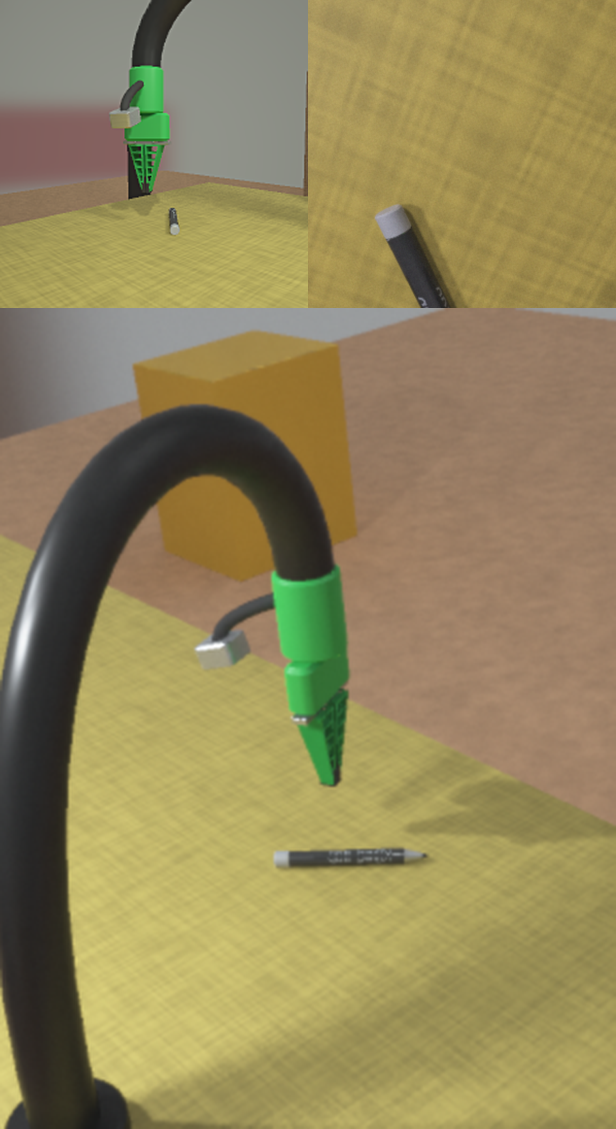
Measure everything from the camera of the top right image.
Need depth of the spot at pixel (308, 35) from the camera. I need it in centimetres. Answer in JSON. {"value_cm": 17.8}
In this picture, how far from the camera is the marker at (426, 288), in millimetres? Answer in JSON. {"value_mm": 178}
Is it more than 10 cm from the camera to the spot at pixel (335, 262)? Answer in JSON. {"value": true}
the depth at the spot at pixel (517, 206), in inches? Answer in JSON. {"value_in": 7.2}
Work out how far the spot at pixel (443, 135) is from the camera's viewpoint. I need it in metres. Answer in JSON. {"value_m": 0.180}
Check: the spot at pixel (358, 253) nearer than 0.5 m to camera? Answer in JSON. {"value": true}
